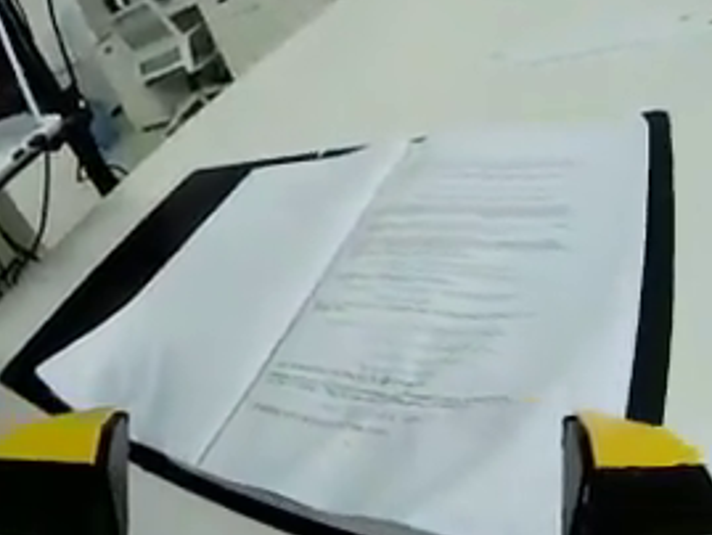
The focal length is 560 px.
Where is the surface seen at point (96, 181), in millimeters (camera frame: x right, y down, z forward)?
(-382, -118, 756)

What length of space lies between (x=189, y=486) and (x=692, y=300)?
25.9 cm

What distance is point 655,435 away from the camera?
8.3cm

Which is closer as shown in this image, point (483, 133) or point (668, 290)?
point (668, 290)

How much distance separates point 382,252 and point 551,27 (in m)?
0.368

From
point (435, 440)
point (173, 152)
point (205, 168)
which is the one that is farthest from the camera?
point (173, 152)

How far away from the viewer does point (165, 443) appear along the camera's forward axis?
0.282 m

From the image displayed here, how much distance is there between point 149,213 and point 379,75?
0.304 m

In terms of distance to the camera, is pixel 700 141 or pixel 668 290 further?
pixel 700 141

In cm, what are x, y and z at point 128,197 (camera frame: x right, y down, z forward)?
(-27.7, -8.0, 63.9)

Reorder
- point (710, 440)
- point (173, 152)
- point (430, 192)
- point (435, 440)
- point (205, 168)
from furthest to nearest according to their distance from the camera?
point (173, 152), point (205, 168), point (430, 192), point (435, 440), point (710, 440)

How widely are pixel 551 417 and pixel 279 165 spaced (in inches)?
15.22

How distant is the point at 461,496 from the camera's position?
0.192 metres

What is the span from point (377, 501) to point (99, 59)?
151.69 inches

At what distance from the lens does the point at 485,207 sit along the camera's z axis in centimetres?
33.2

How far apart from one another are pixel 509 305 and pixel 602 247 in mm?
58

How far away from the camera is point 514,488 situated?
18.6 cm

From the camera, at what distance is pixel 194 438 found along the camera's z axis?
0.910ft

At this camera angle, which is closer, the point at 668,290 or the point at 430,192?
the point at 668,290

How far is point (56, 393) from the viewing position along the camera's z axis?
36.4cm

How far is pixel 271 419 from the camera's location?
269 millimetres

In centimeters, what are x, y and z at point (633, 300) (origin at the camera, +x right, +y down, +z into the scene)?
(12.8, 1.9, 23.6)

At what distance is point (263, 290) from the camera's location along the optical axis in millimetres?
364
